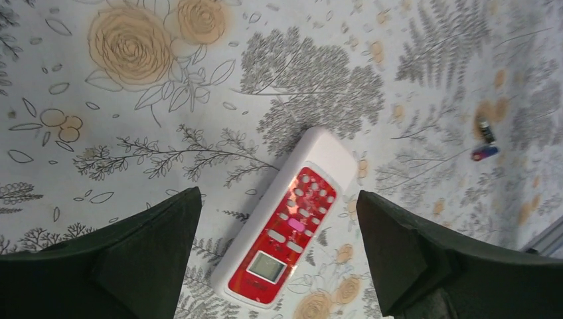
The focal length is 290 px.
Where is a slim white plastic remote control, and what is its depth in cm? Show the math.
Pixel: (261, 260)
Edge pixels: (234, 302), (338, 142)
Span in the image = √((338 − 234)² + (302 − 142)²) = 191 px
Actual span ≈ 13.0 cm
Distance from the camera = focal length × actual span / span in the image = 290 × 13.0 / 191 = 19.7 cm
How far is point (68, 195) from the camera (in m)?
0.144
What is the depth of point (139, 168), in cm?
15.8
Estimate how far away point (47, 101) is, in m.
0.133
